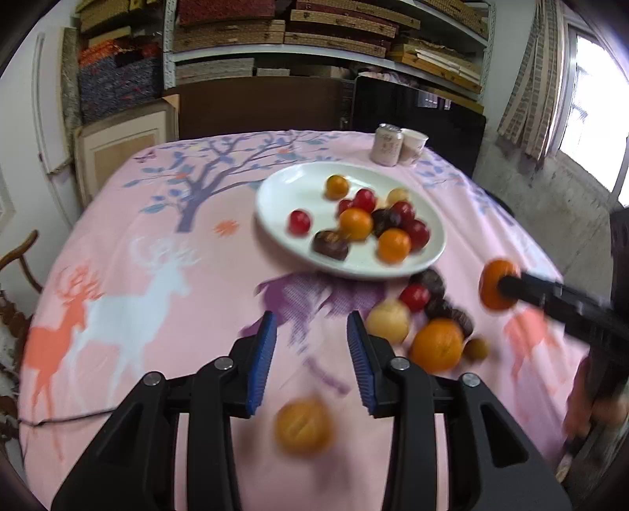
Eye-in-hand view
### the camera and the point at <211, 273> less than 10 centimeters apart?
No.

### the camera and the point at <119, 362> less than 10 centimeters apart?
No.

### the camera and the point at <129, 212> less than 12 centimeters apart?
No.

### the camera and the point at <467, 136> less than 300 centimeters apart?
Yes.

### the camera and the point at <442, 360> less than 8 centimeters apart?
No.

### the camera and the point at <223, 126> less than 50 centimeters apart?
No.

